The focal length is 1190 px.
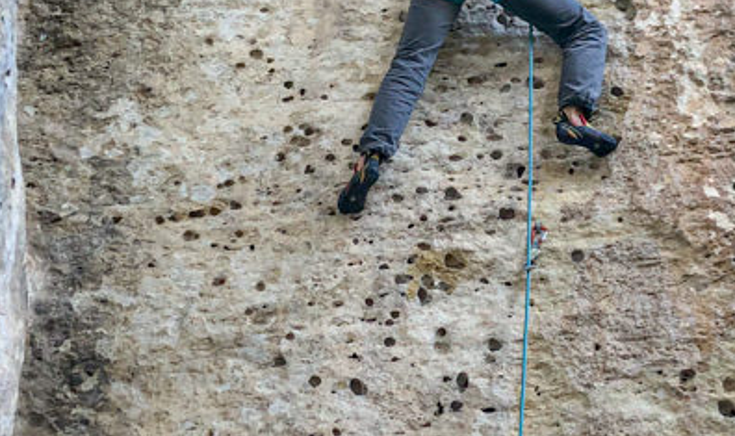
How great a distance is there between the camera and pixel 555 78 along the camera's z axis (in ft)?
12.3

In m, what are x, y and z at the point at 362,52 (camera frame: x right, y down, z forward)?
(-0.01, -0.54, 3.86)

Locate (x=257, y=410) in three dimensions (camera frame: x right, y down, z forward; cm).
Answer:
(-31, 54, 338)

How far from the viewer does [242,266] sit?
11.8ft

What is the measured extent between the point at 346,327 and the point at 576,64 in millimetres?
1067

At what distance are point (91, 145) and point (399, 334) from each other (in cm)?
119

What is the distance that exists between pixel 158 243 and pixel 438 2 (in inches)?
44.9

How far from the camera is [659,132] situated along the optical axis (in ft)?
11.8

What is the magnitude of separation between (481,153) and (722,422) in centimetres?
108

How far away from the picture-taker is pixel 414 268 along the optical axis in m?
3.51

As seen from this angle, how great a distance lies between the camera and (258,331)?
3485mm

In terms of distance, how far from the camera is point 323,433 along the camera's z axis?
3.32 m

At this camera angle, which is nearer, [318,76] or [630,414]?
[630,414]

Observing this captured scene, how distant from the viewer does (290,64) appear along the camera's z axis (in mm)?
3880

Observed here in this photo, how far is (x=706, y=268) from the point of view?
339 centimetres

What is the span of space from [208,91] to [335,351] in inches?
39.2

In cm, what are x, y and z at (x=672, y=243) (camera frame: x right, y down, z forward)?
(89, 8, 344)

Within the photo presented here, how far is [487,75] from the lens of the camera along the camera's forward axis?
12.4 ft

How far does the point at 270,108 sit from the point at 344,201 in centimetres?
47
